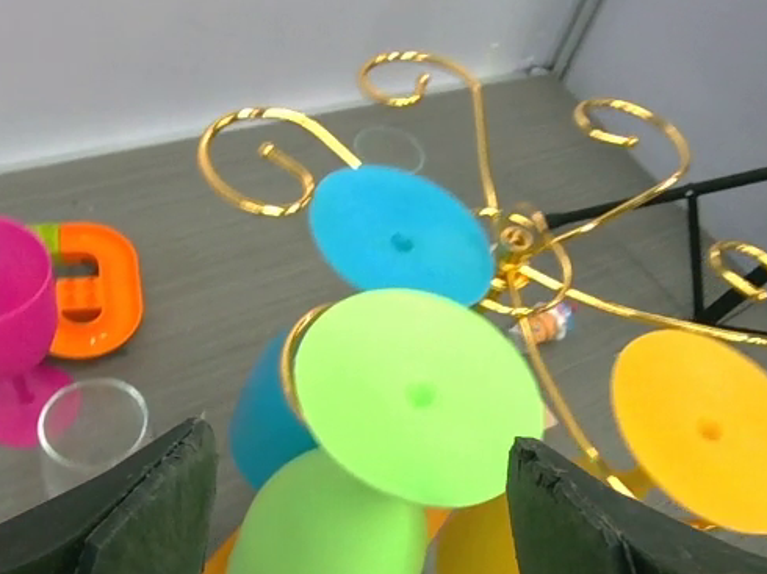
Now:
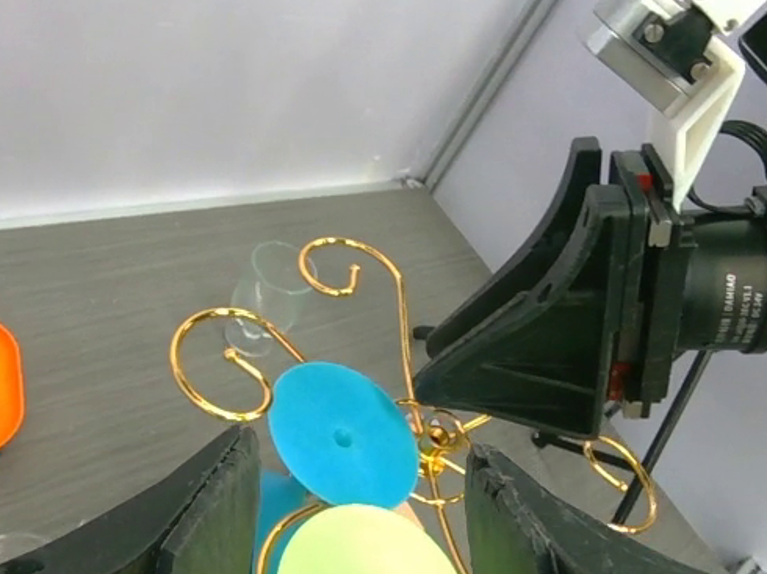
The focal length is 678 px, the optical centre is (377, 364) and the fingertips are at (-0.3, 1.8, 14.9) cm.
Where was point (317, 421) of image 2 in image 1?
[370, 223]
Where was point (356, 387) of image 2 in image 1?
[420, 192]
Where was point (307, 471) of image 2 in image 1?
[354, 270]
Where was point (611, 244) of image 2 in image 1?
out of view
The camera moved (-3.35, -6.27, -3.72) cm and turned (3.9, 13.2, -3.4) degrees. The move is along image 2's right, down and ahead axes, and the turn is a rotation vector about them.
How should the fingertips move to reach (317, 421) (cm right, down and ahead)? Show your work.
Same point in image 1: (370, 223)
Lens distortion: small
Without the rotation = (370, 223) rotated by (-3.9, -13.2, 3.4) degrees = (219, 263)
Disparity in y = 263 - 421 = -158 px
Pixels from centre = 263 - 364 = -101 px
Depth = (focal length * move down - pixels from centre * move ahead) / disparity = (678 * (-6.27) - (-101) * (-3.72)) / (-158) = (-4251.06 - 375.72) / (-158) = -4626.78 / (-158) = 29.3 cm
Right of the camera = (x - centre x) * depth / focal length = (317 - 377) * 29.3 / 678 = -2.6 cm
Down from the camera = (y - centre y) * depth / focal length = (421 - 364) * 29.3 / 678 = 2.5 cm
Offset = (right, down, depth) - fingertips = (-2.6, 2.5, 29.3) - (-0.3, 1.8, 14.9) = (-2.3, 0.7, 14.4) cm
Between the fingers? no
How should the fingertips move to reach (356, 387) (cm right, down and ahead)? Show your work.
Same point in image 1: (420, 192)
Lens distortion: small
Without the rotation = (420, 192) rotated by (-3.9, -13.2, 3.4) degrees = (272, 237)
Disparity in y = 237 - 387 = -150 px
Pixels from centre = 237 - 364 = -127 px
Depth = (focal length * move down - pixels from centre * move ahead) / disparity = (678 * (-6.27) - (-127) * (-3.72)) / (-150) = (-4251.06 - 472.44) / (-150) = -4723.5 / (-150) = 31.5 cm
Right of the camera = (x - centre x) * depth / focal length = (356 - 377) * 31.5 / 678 = -1.0 cm
Down from the camera = (y - centre y) * depth / focal length = (387 - 364) * 31.5 / 678 = 1.1 cm
Offset = (right, down, depth) - fingertips = (-1.0, 1.1, 31.5) - (-0.3, 1.8, 14.9) = (-0.7, -0.7, 16.6) cm
Between the fingers? no
